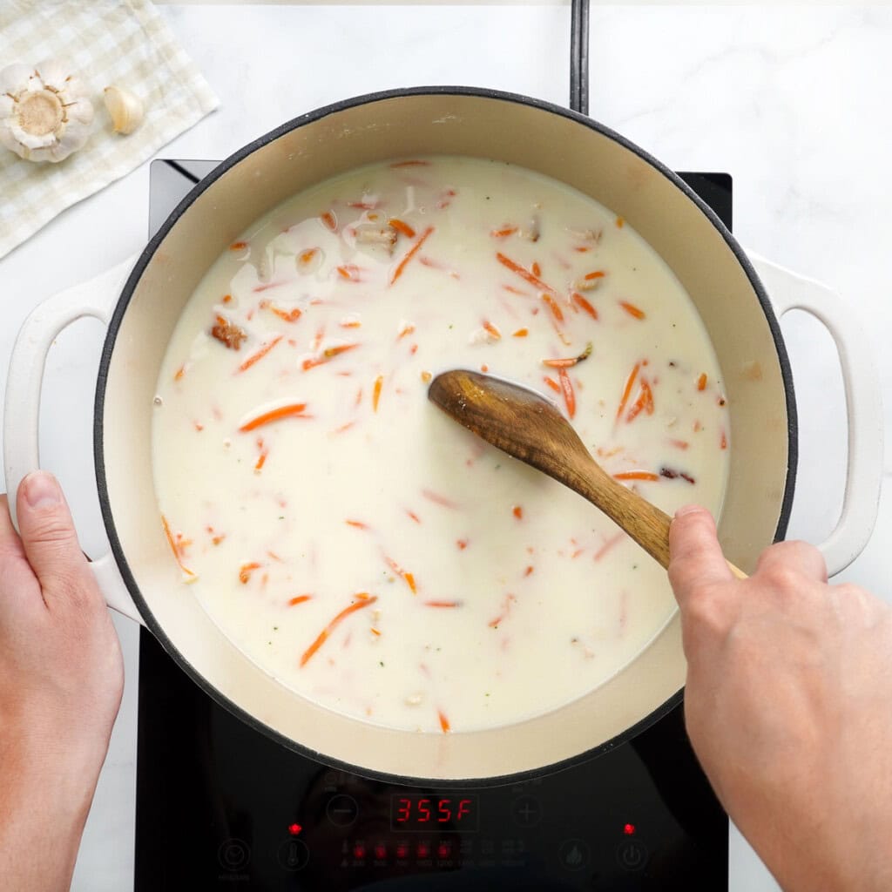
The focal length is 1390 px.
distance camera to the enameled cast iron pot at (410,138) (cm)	64.2
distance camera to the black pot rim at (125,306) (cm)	56.0
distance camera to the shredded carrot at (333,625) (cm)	64.1
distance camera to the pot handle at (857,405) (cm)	57.5
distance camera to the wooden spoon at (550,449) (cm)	59.4
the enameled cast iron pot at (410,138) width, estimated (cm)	30.4
